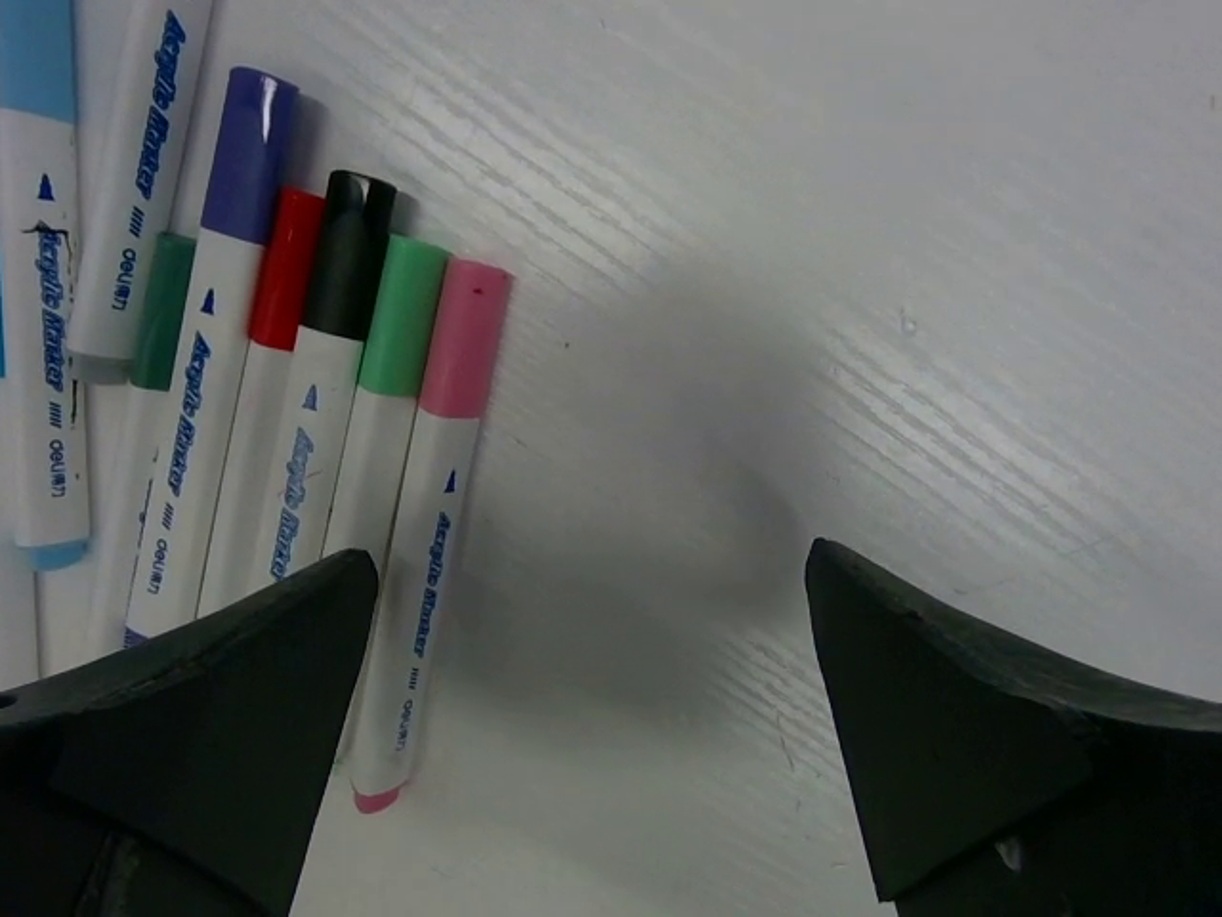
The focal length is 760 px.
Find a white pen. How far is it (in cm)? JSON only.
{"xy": [167, 29], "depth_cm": 13.6}
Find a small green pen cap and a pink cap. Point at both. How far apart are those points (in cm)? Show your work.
Small green pen cap: at (396, 348), depth ~ 14.5 cm
Pink cap: at (464, 344), depth ~ 14.5 cm
Difference in the image plane ~ 1.3 cm
Depth difference = 14.5 - 14.5 = 0.0 cm
Distance = sqrt(difference in the image plane**2 + depth difference**2) = sqrt(1.3**2 + 0.0**2) = 1.3 cm
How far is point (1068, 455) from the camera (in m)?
0.150
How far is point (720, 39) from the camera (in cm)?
13.8
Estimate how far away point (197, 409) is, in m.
0.147
